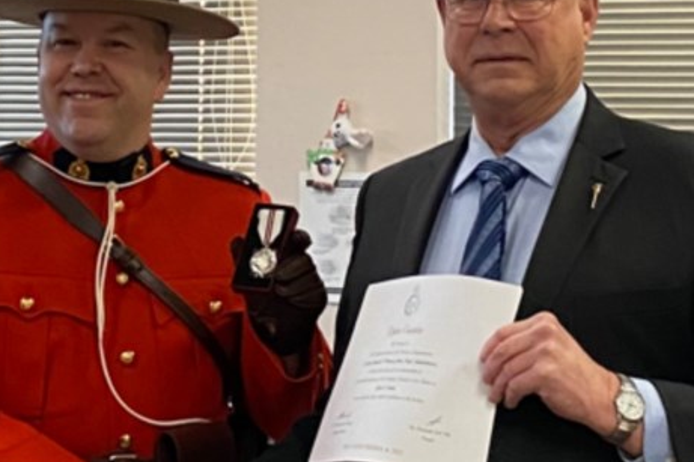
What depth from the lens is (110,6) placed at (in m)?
1.76

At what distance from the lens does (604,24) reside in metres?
3.75

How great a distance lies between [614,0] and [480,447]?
2.49 meters

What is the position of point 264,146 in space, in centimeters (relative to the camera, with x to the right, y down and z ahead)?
(-23, -23, 393)

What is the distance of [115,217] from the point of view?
183 centimetres

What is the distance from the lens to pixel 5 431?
164 centimetres

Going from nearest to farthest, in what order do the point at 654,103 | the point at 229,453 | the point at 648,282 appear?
the point at 648,282 → the point at 229,453 → the point at 654,103

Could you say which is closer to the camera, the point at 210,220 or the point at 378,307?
the point at 378,307

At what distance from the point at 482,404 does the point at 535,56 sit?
41 cm

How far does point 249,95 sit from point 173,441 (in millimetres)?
2443

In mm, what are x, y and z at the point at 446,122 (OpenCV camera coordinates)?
(267, -291, 3803)

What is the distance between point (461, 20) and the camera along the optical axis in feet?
5.36

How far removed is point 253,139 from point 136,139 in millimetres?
2195

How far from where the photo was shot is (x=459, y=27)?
1.64 metres

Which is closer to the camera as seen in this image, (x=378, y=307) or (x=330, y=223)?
(x=378, y=307)

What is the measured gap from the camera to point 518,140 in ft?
5.49

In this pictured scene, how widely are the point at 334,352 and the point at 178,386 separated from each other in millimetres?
204

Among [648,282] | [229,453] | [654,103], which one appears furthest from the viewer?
[654,103]

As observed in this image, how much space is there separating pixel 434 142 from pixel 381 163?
0.15 metres

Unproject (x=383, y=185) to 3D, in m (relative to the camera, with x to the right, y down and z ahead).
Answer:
(0.05, -0.06, 1.82)

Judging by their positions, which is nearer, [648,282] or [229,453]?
[648,282]

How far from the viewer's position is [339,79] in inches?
151

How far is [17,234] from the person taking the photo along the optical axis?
5.86 feet
